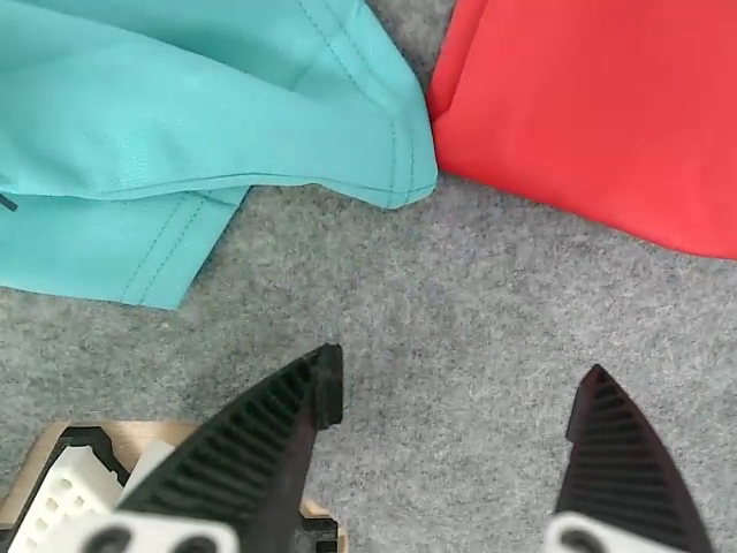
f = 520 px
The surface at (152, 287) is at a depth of 196 millimetres.
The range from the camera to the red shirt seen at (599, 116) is 180 millimetres.
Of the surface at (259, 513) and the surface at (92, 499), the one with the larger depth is the surface at (92, 499).
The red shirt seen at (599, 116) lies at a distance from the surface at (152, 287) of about 173 millimetres.
